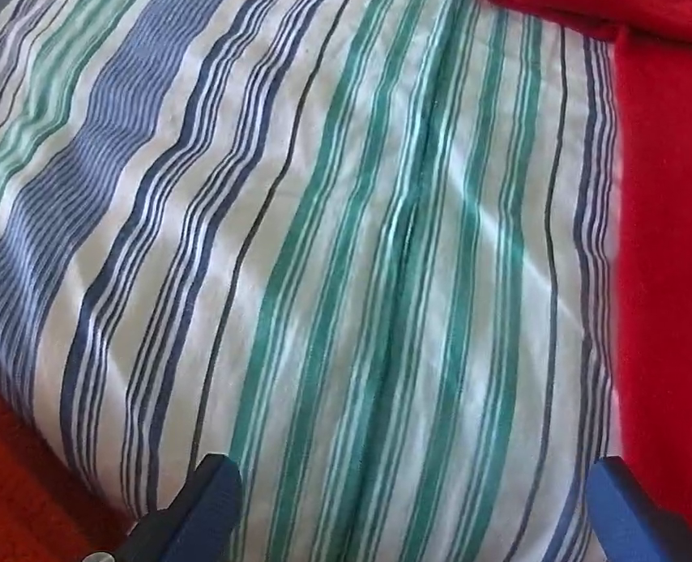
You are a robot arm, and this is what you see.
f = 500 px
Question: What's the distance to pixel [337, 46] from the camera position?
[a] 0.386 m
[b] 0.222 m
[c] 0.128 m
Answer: b

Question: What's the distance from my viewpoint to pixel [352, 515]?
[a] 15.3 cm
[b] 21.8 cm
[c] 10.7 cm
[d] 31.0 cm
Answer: a

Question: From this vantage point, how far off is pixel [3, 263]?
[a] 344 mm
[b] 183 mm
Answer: b

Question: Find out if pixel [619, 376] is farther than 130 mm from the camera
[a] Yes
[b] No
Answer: a

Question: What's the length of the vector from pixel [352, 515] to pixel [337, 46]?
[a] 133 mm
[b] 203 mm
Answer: b

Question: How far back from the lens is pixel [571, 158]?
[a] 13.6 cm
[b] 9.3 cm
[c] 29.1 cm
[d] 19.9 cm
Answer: d

